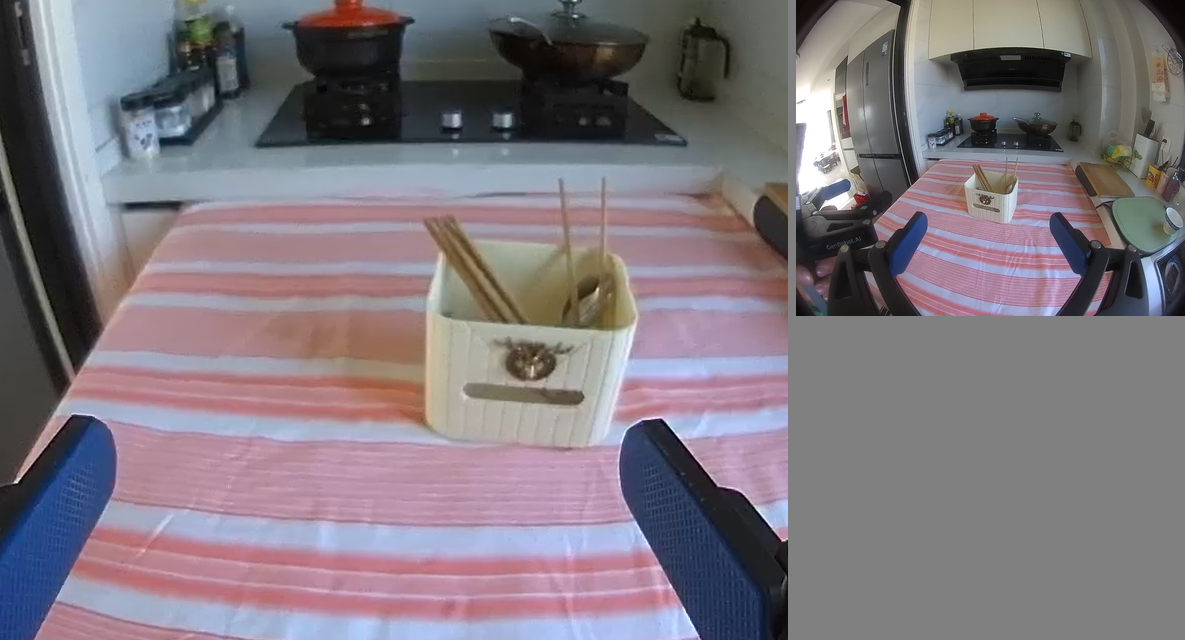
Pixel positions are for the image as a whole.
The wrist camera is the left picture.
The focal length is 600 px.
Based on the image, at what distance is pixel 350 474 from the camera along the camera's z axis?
1.563ft

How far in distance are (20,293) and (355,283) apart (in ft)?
2.20

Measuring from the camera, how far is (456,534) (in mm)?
427

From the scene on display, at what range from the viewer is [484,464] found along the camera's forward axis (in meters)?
0.48

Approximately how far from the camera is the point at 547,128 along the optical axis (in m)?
1.01

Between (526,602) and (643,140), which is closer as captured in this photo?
(526,602)

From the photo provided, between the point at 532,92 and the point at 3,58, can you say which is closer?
the point at 3,58

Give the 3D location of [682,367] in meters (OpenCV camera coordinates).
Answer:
(0.290, 0.054, 0.563)

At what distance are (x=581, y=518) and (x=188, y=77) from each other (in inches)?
39.72

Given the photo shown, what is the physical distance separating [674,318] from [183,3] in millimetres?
1163

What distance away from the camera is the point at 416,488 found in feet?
1.52

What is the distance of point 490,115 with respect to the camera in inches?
41.57

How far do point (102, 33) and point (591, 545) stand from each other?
3.253 ft

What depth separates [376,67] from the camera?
105.1 centimetres

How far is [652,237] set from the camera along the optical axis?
2.568ft

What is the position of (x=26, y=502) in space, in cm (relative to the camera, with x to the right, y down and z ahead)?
(-5.7, 3.1, 8.0)

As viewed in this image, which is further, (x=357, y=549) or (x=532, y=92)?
(x=532, y=92)
